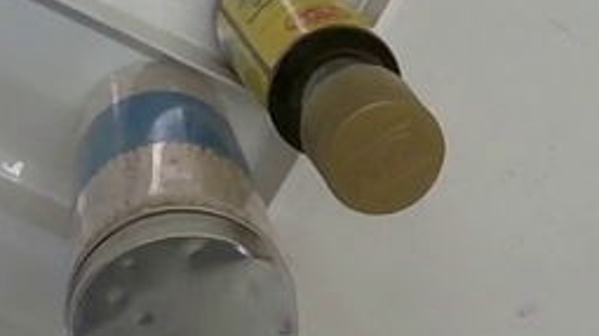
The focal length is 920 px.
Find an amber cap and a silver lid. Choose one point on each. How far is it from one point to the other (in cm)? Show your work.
Amber cap: at (372, 137), depth ≈ 20.2 cm
Silver lid: at (184, 299), depth ≈ 21.8 cm
Difference in the image plane ≈ 5.5 cm
Depth difference = 21.8 - 20.2 = 1.6 cm
Straight-line distance = √(difference in the image plane² + depth difference²) = √(5.5² + 1.6²) = 5.7 cm
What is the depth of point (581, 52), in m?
0.36
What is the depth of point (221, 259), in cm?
21.5
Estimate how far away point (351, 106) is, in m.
0.20
